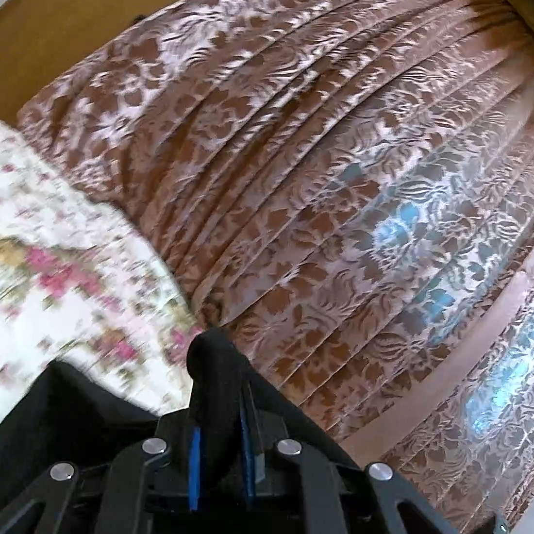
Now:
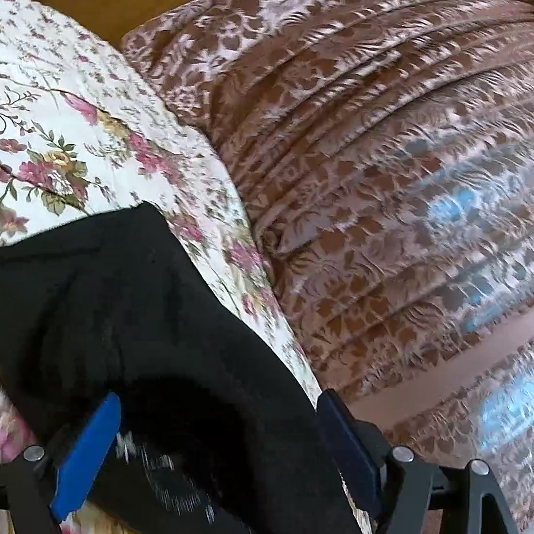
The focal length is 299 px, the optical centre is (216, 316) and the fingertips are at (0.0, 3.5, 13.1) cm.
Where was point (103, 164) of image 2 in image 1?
out of view
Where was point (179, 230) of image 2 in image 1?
[106, 358]
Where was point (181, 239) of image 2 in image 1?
[110, 371]
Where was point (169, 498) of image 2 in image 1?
out of view
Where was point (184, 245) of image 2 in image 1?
[113, 381]
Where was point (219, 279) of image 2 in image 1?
[163, 398]
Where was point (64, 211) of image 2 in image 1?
out of view
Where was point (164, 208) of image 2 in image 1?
[83, 338]
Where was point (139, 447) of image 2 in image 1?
out of view
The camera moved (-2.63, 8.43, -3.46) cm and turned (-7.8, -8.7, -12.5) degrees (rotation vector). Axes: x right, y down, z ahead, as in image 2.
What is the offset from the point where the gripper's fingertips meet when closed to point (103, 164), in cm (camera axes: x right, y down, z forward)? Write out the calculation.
Match in image 1: out of view, so can't triangulate
Depth ≈ 21.4 cm
Right of the camera ≈ -9.4 cm
Down from the camera ≈ -12.7 cm
From the fingertips = (right, down, depth) − fingertips = (-9.4, -12.7, 21.4) − (0.0, 3.5, 13.1) = (-9.4, -16.2, 8.3) cm
Between the fingers? no
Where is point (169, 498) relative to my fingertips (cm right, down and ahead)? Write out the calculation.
Match in image 1: out of view, so can't triangulate
Depth ≈ 13.7 cm
Right of the camera ≈ -2.5 cm
Down from the camera ≈ 9.7 cm
From the fingertips = (right, down, depth) − fingertips = (-2.5, 9.7, 13.7) − (0.0, 3.5, 13.1) = (-2.5, 6.2, 0.6) cm
Between the fingers? no
